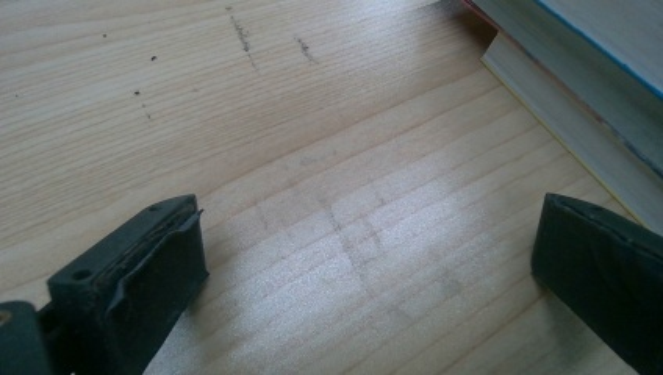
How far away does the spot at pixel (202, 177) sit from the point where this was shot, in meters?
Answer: 0.111 m
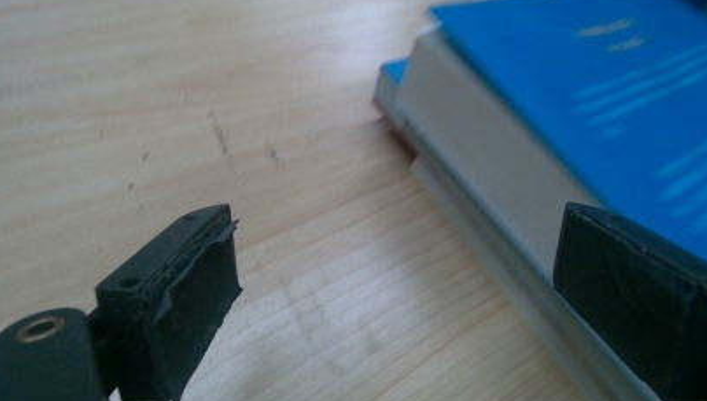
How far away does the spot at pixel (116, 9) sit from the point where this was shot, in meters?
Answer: 0.236 m
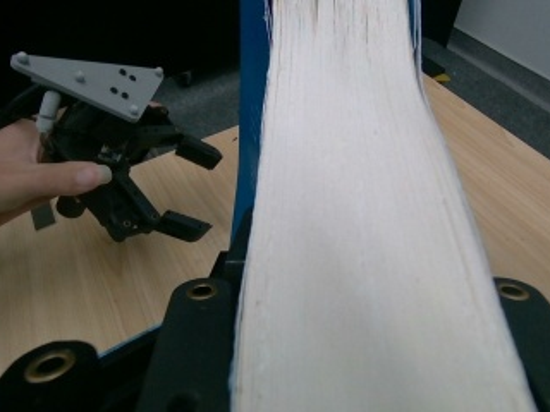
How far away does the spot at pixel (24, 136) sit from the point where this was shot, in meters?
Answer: 0.290 m
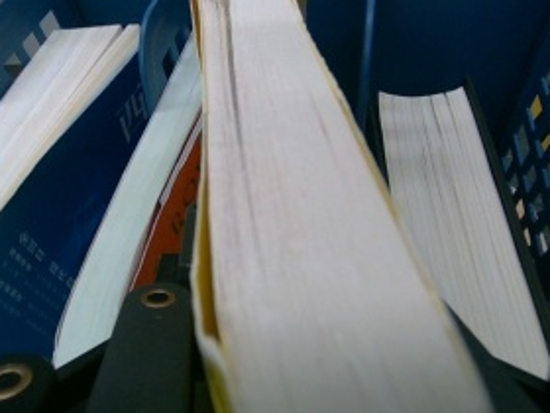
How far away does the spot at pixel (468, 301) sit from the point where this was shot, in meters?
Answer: 0.149 m
